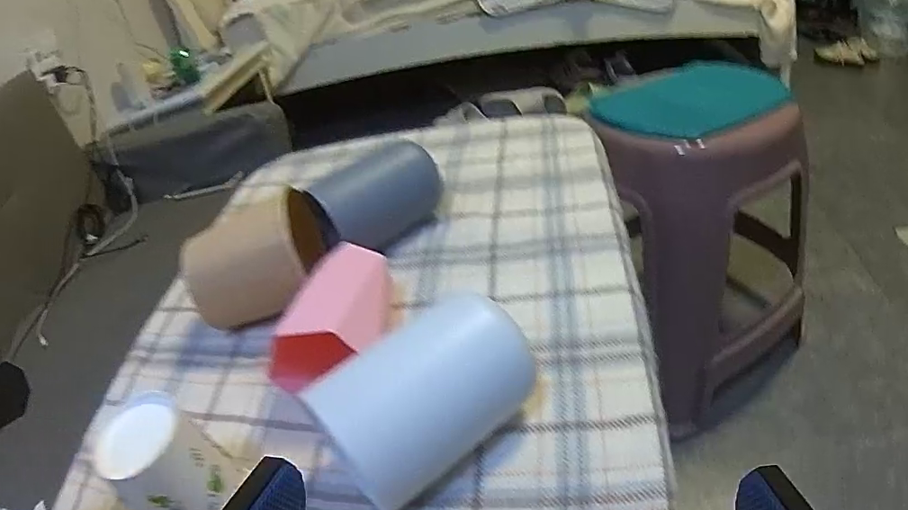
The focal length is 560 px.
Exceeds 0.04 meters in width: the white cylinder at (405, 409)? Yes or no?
Yes
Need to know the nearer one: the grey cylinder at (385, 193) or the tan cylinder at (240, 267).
tan cylinder
